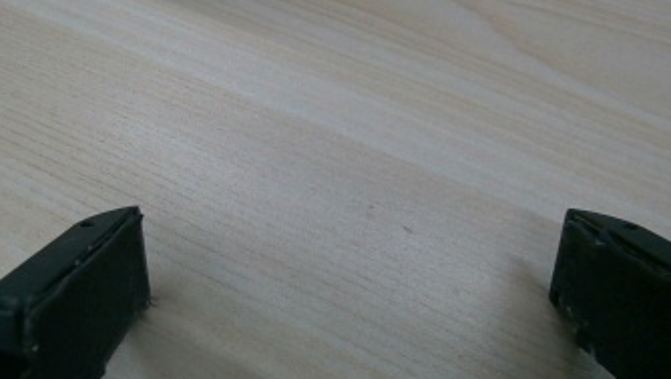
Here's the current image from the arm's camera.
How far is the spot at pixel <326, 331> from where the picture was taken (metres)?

0.095 metres

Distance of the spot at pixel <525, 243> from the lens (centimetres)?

10.7 centimetres

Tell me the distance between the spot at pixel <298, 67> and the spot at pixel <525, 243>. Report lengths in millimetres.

79 millimetres

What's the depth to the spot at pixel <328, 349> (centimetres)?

9.3 centimetres

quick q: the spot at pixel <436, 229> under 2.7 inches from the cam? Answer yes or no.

no

